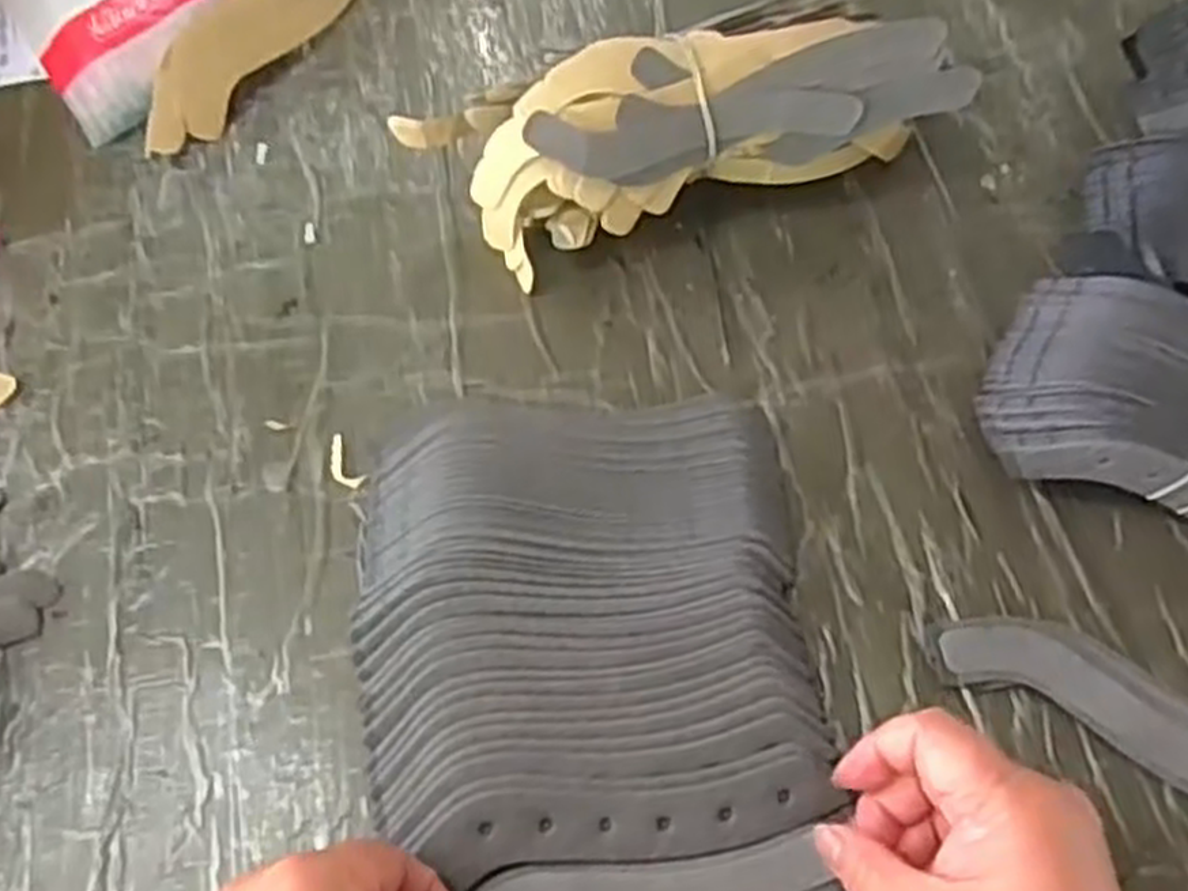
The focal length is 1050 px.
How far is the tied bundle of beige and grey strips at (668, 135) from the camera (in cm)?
49.3
